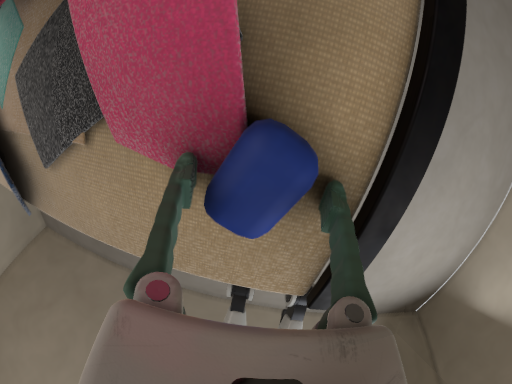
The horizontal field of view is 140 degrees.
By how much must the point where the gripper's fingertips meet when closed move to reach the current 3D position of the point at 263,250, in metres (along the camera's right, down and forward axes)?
(0.004, 0.072, 0.048)

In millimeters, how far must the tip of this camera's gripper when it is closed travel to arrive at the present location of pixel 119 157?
150

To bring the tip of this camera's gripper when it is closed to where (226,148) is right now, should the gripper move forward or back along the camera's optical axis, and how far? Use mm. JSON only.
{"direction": "back", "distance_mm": 24}

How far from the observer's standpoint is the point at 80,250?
1.498 m

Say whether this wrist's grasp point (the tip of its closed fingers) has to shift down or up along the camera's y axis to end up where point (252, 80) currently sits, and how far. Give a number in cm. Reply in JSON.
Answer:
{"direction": "up", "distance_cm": 7.6}

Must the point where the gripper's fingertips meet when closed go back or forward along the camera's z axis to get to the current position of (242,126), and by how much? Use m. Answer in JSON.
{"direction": "back", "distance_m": 0.040}

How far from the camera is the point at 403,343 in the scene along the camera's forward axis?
1271mm

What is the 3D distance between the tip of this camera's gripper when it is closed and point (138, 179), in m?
0.129

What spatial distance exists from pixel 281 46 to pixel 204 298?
1764 millimetres

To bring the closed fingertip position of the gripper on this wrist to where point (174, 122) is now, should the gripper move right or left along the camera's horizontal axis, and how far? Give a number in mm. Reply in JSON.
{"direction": "left", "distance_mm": 66}

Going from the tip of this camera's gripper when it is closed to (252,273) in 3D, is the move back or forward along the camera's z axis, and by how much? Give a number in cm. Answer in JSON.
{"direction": "forward", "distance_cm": 7.0}

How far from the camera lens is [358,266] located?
0.095 metres

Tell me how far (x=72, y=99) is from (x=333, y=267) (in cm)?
27.9

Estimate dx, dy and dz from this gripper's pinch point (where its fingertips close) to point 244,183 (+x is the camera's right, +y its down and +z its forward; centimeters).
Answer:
(-1.2, 0.3, -4.7)

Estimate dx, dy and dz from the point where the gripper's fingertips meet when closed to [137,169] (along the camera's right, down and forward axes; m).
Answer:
(-0.125, -0.015, 0.012)

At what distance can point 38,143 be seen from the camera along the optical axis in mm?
172

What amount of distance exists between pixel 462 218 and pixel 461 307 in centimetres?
95.8

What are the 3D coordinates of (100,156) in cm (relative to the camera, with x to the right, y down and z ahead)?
(-17.3, -3.9, 18.5)

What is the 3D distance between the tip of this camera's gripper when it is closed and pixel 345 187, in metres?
0.077

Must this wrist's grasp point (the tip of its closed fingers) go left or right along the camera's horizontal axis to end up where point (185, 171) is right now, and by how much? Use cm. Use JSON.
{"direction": "left", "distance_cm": 5.5}
